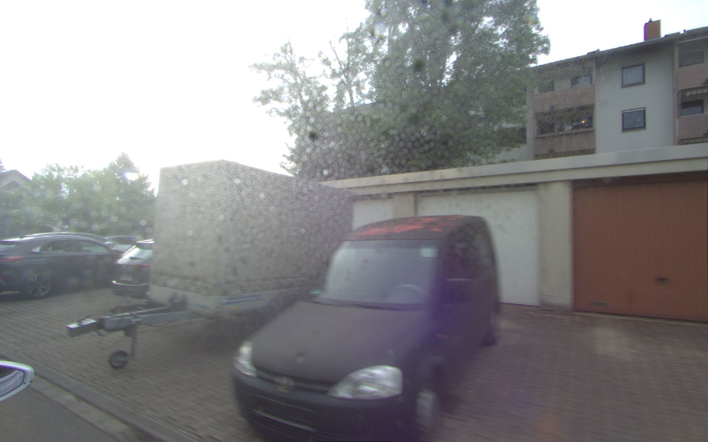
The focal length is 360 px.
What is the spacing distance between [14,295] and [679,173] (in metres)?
14.1

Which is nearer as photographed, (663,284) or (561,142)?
(663,284)

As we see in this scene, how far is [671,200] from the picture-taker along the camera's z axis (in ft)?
18.9

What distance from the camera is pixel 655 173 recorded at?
578 centimetres

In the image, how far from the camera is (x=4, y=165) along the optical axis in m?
30.8

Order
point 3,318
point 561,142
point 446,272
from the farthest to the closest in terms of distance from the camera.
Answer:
point 561,142, point 3,318, point 446,272

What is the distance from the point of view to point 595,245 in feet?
20.6

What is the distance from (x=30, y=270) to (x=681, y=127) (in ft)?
95.3

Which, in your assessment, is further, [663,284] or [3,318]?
[3,318]

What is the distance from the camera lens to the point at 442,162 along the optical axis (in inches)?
659

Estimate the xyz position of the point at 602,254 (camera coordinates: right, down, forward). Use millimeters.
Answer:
(4267, 438, 6229)

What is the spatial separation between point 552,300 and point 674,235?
205cm

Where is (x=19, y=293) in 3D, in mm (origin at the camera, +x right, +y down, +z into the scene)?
(-8628, 1635, 9323)

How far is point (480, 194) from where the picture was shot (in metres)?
7.39

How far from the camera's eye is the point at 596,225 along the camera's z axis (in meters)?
6.29

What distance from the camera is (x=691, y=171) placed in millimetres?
5554

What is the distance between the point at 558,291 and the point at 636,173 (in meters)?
2.25

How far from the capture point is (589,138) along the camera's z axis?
2240 centimetres

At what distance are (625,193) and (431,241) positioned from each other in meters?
4.55

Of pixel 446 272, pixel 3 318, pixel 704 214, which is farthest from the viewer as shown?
pixel 3 318

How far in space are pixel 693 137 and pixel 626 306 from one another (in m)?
20.6

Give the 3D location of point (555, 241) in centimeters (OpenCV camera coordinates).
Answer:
(363, 24, 653)
